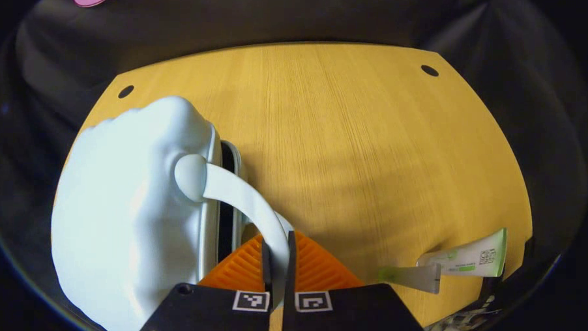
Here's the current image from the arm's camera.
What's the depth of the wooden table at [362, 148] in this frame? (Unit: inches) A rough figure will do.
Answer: About 13 in
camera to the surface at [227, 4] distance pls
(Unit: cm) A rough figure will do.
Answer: About 33 cm
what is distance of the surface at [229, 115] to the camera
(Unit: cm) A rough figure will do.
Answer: About 36 cm
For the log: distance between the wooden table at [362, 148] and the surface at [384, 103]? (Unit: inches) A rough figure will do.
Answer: About 5 in
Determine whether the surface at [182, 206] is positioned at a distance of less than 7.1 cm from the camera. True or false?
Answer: False
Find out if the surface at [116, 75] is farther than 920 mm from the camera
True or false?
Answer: False
